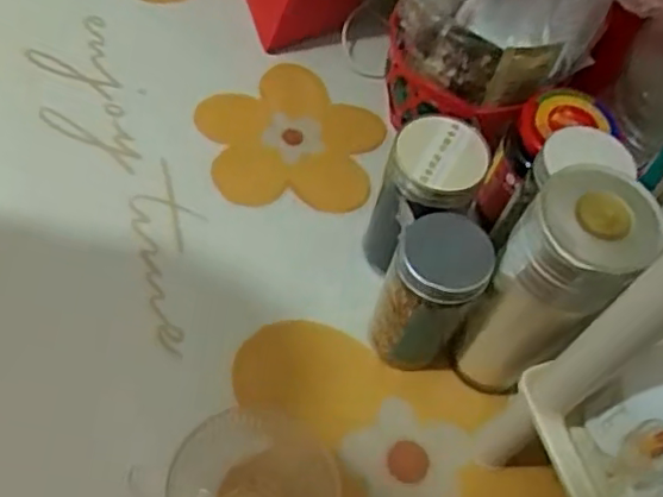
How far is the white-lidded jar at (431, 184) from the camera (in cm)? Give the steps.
Endpoints: (437, 115), (384, 273)
Physical size ≈ 12.0 cm
Size in pixels = sqrt((437 - 384)^2 + (273 - 115)^2) = 167 px
Focal length ≈ 730 px
Distance from the camera = focal length * physical size / size in pixels = 730 * 12.0 / 167 = 52.5 cm
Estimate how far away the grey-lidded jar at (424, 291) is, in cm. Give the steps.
Endpoints: (460, 214), (403, 370)
Physical size ≈ 11.2 cm
Size in pixels = sqrt((460 - 403)^2 + (370 - 214)^2) = 166 px
Distance from the camera = focal length * physical size / size in pixels = 730 * 11.2 / 166 = 49.3 cm
